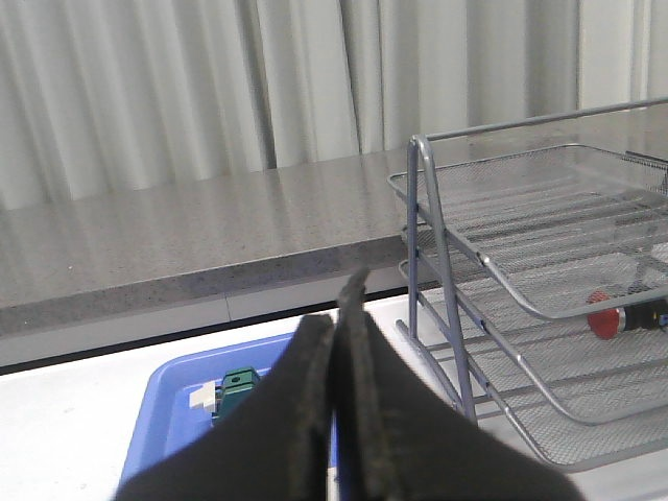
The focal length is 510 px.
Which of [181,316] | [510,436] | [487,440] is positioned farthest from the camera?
[181,316]

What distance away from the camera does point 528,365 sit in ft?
1.18

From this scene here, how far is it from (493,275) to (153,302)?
1.592 feet

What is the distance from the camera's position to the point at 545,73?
1.30 meters

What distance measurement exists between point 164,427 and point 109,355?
0.704ft

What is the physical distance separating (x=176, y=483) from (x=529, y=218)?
531 millimetres

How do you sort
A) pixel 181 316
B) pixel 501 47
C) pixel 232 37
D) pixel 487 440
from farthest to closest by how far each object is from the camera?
pixel 501 47, pixel 232 37, pixel 181 316, pixel 487 440

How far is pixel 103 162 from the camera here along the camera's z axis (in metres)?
1.21

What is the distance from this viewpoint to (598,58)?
4.185 feet

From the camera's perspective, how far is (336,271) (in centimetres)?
72.7

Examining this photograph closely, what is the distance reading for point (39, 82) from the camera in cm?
112.0

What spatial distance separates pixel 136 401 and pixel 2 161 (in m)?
0.84

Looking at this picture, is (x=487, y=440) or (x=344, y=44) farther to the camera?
(x=344, y=44)

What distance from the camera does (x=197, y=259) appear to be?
0.73 meters

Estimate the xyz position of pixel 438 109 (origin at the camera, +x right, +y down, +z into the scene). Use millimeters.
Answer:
(262, -297, 1290)

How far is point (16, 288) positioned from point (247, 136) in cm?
62.1

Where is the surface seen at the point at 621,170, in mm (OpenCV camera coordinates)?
(328, -65, 591)

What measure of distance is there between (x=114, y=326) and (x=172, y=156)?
0.61m

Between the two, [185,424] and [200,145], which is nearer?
[185,424]

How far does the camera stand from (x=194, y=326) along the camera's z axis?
0.73 meters

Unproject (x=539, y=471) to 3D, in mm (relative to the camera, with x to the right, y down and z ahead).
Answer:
(25, 30, 63)

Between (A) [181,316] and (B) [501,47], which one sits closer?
(A) [181,316]

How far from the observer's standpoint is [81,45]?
3.678 feet
